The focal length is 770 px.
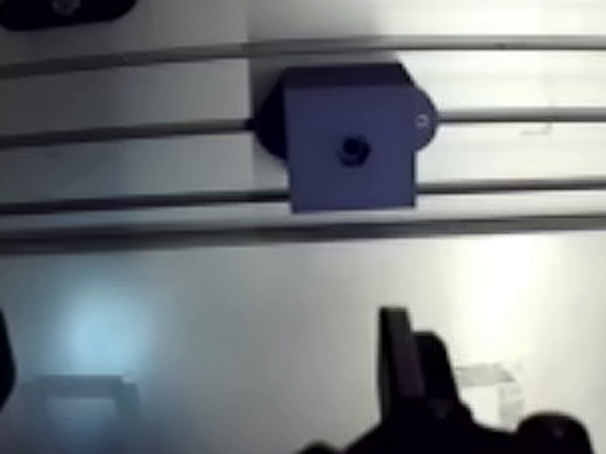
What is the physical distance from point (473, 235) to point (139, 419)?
28.9 centimetres

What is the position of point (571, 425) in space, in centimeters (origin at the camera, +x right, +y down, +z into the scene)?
(4.3, 3.2, 11.5)

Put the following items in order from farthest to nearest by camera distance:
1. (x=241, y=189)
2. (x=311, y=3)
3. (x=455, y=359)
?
(x=455, y=359) → (x=241, y=189) → (x=311, y=3)

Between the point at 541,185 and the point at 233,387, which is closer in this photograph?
the point at 541,185

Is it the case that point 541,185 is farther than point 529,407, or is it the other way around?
point 529,407

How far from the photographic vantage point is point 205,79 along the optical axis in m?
0.49

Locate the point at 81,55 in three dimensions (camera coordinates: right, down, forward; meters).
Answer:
(-0.147, -0.114, 0.485)

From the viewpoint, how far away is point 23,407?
575 millimetres

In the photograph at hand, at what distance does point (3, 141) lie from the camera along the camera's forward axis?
0.51 metres

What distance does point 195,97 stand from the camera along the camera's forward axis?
0.49 meters

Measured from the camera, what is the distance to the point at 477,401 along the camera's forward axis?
22.29 inches

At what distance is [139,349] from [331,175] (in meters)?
0.21

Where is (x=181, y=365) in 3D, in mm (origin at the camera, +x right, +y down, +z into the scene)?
(-90, 102, 556)

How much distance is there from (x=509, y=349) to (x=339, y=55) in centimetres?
24.8

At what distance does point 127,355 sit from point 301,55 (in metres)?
0.25

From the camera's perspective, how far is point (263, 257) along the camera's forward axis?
0.52 meters

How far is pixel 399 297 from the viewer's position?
537 millimetres

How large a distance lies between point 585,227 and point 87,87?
356 millimetres

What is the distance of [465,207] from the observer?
1.711 ft

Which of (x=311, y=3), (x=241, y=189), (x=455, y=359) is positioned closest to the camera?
(x=311, y=3)

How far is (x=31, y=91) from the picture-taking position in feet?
1.61

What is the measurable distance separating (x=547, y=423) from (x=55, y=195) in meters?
0.46

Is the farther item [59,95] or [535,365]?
[535,365]
